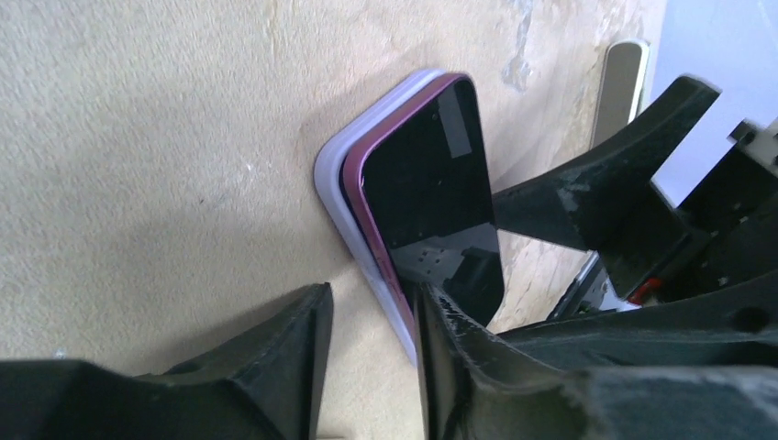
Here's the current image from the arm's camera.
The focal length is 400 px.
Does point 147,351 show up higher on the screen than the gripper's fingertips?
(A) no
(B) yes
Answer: A
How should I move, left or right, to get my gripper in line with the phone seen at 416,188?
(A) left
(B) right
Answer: B
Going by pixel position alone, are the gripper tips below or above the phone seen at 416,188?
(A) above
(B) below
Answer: B
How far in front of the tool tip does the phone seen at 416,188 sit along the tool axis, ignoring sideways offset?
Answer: 2.6 cm
